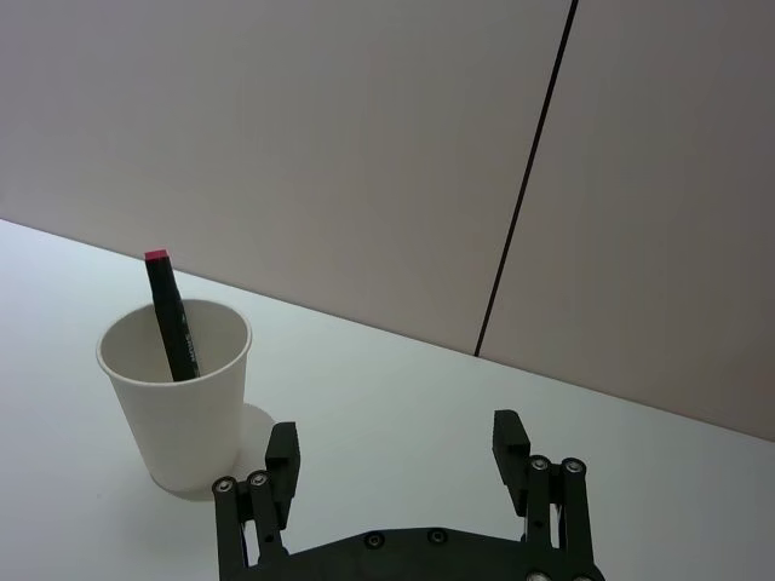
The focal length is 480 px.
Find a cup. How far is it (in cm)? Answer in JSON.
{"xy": [184, 423], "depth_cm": 28.0}
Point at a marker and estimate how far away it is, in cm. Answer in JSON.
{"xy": [171, 315], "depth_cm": 31.3}
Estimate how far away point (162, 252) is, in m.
0.315
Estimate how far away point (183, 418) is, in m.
0.277
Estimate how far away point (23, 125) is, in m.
0.528
